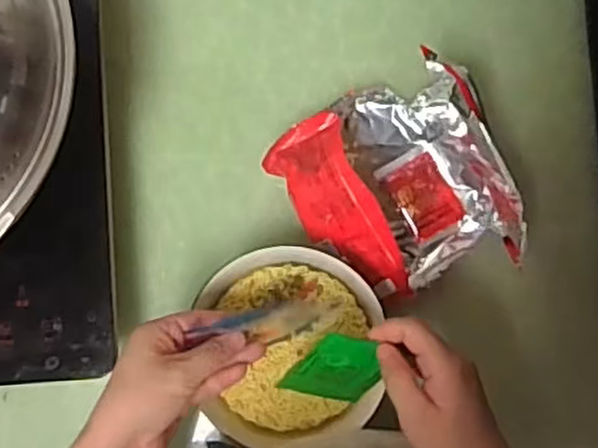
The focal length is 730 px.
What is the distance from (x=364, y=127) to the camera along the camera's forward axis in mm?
628

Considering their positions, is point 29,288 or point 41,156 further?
point 29,288

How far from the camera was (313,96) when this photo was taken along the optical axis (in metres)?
0.64

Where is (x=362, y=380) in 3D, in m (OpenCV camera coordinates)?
(0.042, 0.105, 0.490)

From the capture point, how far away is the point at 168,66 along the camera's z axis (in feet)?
2.10

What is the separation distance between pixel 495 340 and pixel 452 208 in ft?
0.40

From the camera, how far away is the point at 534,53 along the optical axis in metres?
0.63

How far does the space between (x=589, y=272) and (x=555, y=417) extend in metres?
0.13

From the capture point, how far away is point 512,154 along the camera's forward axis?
0.63 m

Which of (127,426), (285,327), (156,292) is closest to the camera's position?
(127,426)

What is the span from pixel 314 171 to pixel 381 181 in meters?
0.08

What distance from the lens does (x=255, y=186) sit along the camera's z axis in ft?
2.09

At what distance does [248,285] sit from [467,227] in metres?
0.19

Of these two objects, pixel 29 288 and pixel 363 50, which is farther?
pixel 363 50

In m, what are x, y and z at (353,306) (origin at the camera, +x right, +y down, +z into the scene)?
(0.042, 0.063, 0.562)

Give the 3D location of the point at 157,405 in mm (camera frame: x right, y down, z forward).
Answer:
(-88, 114, 456)

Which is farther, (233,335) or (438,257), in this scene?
(438,257)

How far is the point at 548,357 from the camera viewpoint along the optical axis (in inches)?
24.81

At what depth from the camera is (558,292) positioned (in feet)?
2.05

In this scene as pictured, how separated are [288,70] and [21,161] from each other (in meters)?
0.26

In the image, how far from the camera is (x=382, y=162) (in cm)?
62.7

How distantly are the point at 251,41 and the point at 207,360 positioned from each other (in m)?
0.30

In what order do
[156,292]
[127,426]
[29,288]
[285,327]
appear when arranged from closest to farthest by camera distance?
[127,426]
[285,327]
[29,288]
[156,292]
